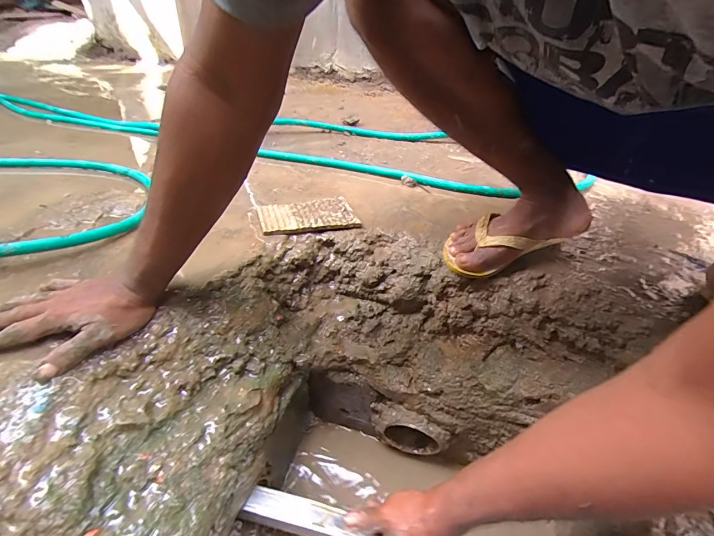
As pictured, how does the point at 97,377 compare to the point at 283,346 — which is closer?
the point at 97,377

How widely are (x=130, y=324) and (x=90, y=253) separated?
194 mm

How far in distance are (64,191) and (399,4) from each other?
2.139 feet

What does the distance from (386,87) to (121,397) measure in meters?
1.621

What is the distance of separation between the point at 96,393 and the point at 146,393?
0.147ft

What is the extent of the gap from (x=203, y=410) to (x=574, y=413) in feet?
1.241

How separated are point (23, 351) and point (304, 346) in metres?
0.306

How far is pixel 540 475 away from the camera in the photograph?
0.258m

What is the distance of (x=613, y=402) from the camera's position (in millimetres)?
241

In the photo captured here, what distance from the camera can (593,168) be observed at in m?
0.447

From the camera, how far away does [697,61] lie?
0.572 ft

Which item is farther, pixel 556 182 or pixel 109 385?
pixel 556 182

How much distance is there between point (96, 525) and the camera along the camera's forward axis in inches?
11.73

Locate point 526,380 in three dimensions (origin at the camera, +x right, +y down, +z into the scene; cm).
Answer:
(22.0, 14.6, 43.8)

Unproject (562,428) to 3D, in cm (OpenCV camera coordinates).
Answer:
(16.2, 12.7, 26.7)

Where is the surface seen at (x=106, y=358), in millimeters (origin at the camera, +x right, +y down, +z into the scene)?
(-268, 97, 362)

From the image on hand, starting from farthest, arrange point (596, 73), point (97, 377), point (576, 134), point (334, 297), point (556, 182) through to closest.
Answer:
point (334, 297), point (556, 182), point (576, 134), point (97, 377), point (596, 73)

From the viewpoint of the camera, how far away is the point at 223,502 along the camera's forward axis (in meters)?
0.364

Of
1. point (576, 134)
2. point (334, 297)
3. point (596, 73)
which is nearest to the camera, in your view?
point (596, 73)

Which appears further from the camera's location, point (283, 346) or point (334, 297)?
point (334, 297)

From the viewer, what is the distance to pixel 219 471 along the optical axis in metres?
0.369

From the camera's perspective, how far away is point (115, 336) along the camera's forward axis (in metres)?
0.366

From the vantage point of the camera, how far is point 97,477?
31.2 centimetres
